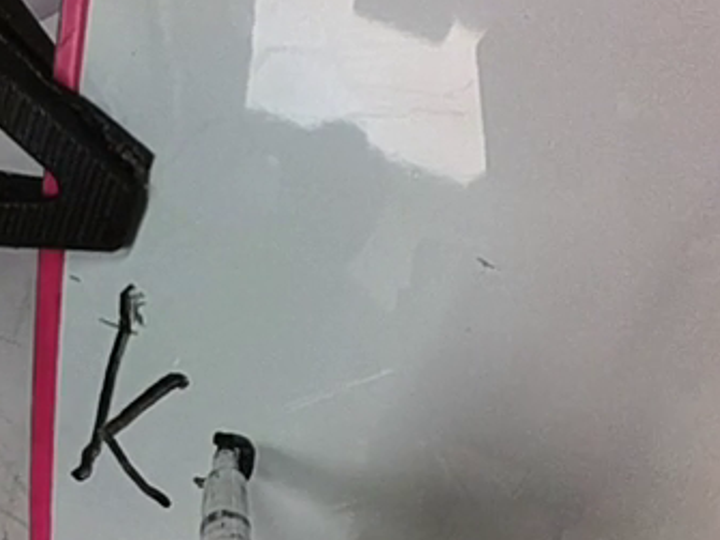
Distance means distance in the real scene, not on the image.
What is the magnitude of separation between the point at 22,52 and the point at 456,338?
0.096 meters

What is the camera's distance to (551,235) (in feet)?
0.382

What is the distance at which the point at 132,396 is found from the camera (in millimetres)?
143

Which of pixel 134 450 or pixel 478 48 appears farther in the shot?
pixel 134 450

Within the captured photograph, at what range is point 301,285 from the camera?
0.128 metres

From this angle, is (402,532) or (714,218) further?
(402,532)

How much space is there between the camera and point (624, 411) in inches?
4.76

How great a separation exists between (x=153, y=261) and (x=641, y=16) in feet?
0.310

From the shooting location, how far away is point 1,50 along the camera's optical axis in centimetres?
12.1

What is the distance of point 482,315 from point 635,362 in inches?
1.07

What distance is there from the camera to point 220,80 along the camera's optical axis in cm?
12.1

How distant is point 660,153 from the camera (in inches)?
4.29

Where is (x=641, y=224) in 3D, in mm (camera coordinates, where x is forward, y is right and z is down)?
(113, 45, -7)

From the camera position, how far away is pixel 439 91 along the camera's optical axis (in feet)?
0.375

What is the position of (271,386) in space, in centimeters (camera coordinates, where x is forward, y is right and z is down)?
(13.5, -1.6, 2.1)

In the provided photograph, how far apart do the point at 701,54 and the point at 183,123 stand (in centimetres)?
8.7

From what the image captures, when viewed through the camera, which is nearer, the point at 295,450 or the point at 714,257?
the point at 714,257

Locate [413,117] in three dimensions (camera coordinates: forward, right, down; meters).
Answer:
(0.116, 0.009, -0.024)

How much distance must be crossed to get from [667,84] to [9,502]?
309 millimetres

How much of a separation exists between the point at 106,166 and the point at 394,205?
0.051m

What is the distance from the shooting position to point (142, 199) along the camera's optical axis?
0.424 feet
